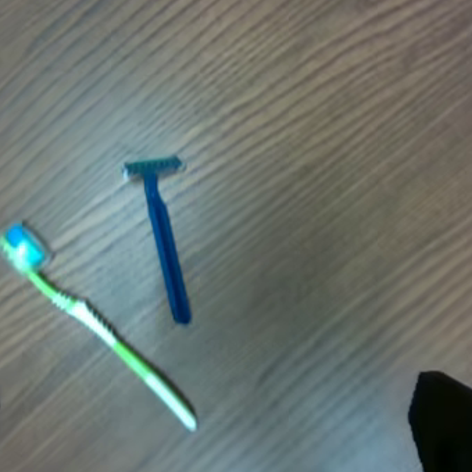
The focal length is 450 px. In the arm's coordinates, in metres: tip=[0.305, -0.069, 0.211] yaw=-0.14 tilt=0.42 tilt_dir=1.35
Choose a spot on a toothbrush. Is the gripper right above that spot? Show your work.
Toothbrush: at (25, 253)
Spot straight below the gripper: (186, 279)
Error right in the image ~ -0.109 m
Error up in the image ~ 0.018 m
Image right, in the arm's axes = (cos(yaw), sin(yaw)) = (cos(-0.14), sin(-0.14)) = (0.990, -0.140)
Image up, in the arm's axes = (-sin(yaw), cos(yaw)) = (0.140, 0.990)
Move = error right * image right + error up * image up = -0.109 * (0.990, -0.140) + 0.018 * (0.140, 0.990) = (-0.105, 0.033) m
Target = tip + move = (0.305, -0.069) + (-0.105, 0.033) = (0.200, -0.036) m
Length of the move = sqrt((-0.105)**2 + 0.033**2) = 0.110 m
Lined up (within 0.02 m)? 0.110 >= 0.02, so no
